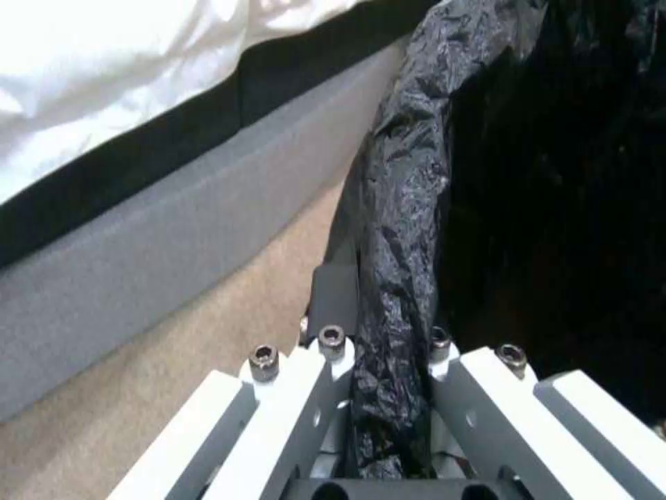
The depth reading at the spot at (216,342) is 53.9 centimetres.
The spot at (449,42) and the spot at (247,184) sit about 45.7 centimetres from each other.
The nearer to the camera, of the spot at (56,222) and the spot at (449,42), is the spot at (449,42).
